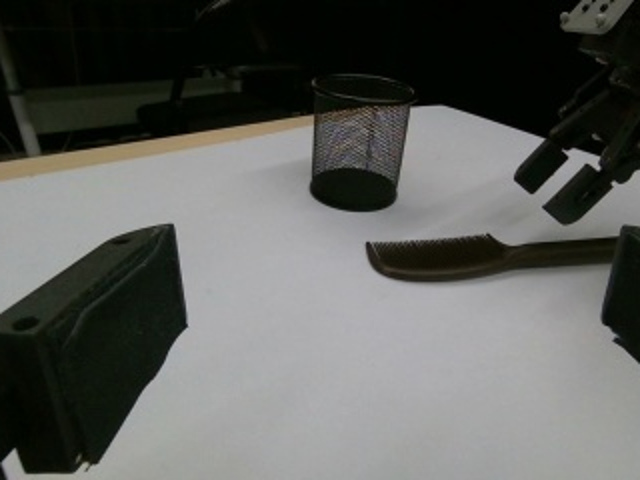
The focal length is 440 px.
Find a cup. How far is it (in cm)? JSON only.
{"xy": [361, 141], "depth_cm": 35.0}
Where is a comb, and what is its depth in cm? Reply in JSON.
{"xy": [443, 259], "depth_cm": 32.3}
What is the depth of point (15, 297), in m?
0.248
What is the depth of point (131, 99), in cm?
158.2
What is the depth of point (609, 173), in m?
0.275
